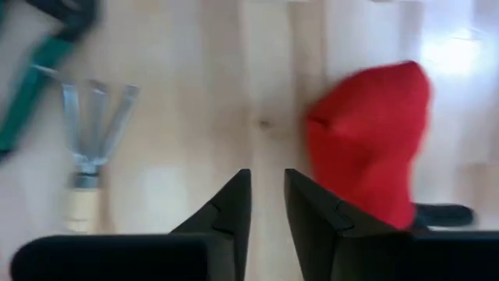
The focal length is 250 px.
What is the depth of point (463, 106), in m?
0.20
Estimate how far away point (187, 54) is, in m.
0.15
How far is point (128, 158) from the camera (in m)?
0.15
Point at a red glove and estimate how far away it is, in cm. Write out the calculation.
Location: (366, 121)
Edges: (307, 132), (418, 147)
Size in the image = sqrt((418 - 307)^2 + (147 - 132)^2) = 112 px
Real size ≈ 5.9 cm
Depth = focal length * real size / size in the image = 250 * 5.9 / 112 = 13.2 cm
